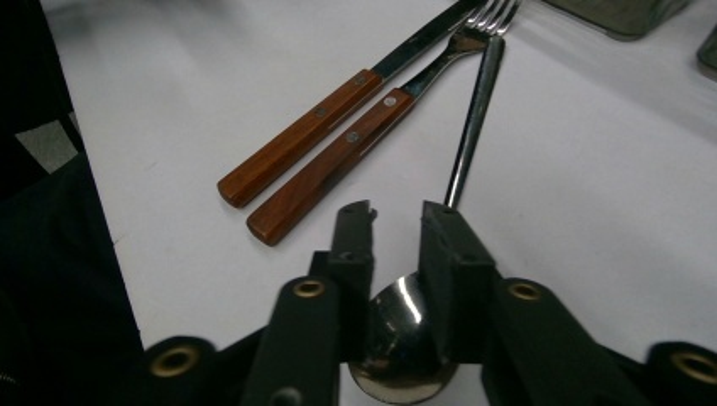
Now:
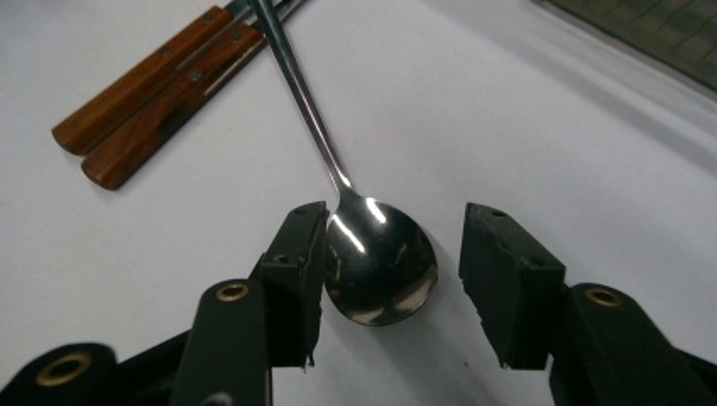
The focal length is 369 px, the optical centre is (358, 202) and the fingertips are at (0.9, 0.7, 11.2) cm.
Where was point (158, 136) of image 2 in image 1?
[316, 195]
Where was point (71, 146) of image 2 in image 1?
[235, 200]
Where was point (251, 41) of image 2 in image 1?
[403, 105]
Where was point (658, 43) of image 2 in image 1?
out of view
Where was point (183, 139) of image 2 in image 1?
[337, 199]
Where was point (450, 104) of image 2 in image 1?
[622, 181]
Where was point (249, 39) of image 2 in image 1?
[402, 103]
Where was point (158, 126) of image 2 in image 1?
[319, 185]
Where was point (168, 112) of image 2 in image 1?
[329, 171]
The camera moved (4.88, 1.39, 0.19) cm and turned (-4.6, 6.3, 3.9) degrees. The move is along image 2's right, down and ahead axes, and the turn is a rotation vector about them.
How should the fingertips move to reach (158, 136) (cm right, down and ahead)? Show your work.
Match in image 1: (316, 195)
Lens distortion: small
Corrected for the turn = (316, 195) rotated by (4.6, -6.3, -3.9) degrees = (273, 169)
Parallax in x = 273 - 158 = 115 px
Pixels from centre = 273 - 358 = -85 px
Depth = (focal length · move right - pixels from centre · move ahead) / parallax = (369 · 4.88 - (-85) · 0.19) / 115 = (1800.72 - (-16.15)) / 115 = 1816.87 / 115 = 15.8 cm
Right of the camera = (x - centre x) · depth / focal length = (158 - 358) · 15.8 / 369 = -8.6 cm
Down from the camera = (y - centre y) · depth / focal length = (136 - 202) · 15.8 / 369 = -2.8 cm
Offset = (right, down, depth) - fingertips = (-8.6, -2.8, 15.8) - (0.9, 0.7, 11.2) = (-9.5, -3.5, 4.6) cm
Would the fingertips close on that exact spot? no
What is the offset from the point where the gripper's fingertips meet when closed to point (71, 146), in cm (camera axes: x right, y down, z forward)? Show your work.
Match in image 1: (235, 200)
Lens distortion: small
Corrected for the turn = (235, 200) rotated by (4.6, -6.3, -3.9) degrees = (187, 180)
Parallax in x = 187 - 71 = 116 px
Pixels from centre = 187 - 358 = -171 px
Depth = (focal length · move right - pixels from centre · move ahead) / parallax = (369 · 4.88 - (-171) · 0.19) / 116 = (1800.72 - (-32.49)) / 116 = 1833.21 / 116 = 15.8 cm
Right of the camera = (x - centre x) · depth / focal length = (71 - 358) · 15.8 / 369 = -12.3 cm
Down from the camera = (y - centre y) · depth / focal length = (146 - 202) · 15.8 / 369 = -2.4 cm
Offset = (right, down, depth) - fingertips = (-12.3, -2.4, 15.8) - (0.9, 0.7, 11.2) = (-13.2, -3.1, 4.6) cm
Would the fingertips close on that exact spot? no
